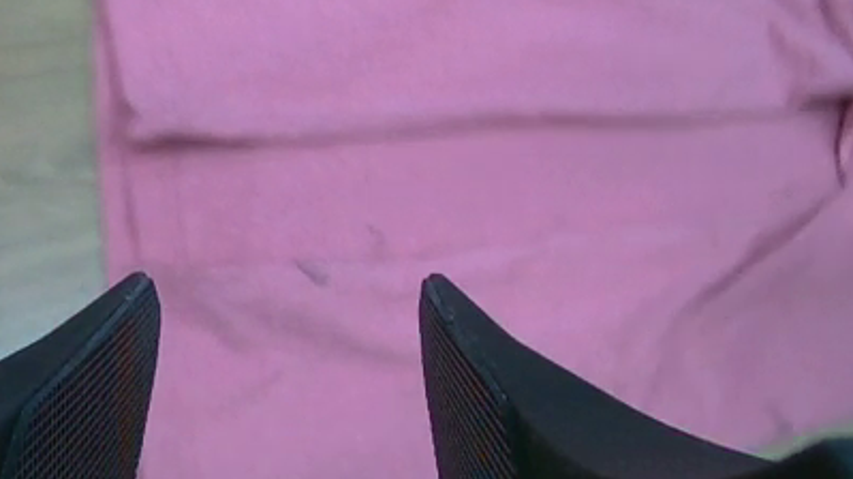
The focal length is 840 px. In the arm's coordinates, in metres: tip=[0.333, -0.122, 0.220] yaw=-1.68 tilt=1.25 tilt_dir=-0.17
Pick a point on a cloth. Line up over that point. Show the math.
Cloth: pixel (691, 152)
Spot straight below the gripper: (217, 414)
Error right in the picture ≈ 0.228 m
Error up in the picture ≈ 0.130 m
Picture right, in the arm's axes = (cos(yaw), sin(yaw)) = (cos(-1.68), sin(-1.68)) = (-0.109, -0.994)
Picture up, in the arm's axes = (-sin(yaw), cos(yaw)) = (0.994, -0.109)
Move = error right × picture right + error up × picture up = 0.228 × (-0.109, -0.994) + 0.130 × (0.994, -0.109) = (0.104, -0.241) m
Target = tip + move = (0.333, -0.122) + (0.104, -0.241) = (0.437, -0.363) m
Length of the move = √(0.104² + (-0.241)²) = 0.262 m
Already lined up (within 0.02 m)? 0.262 ≥ 0.02, so no
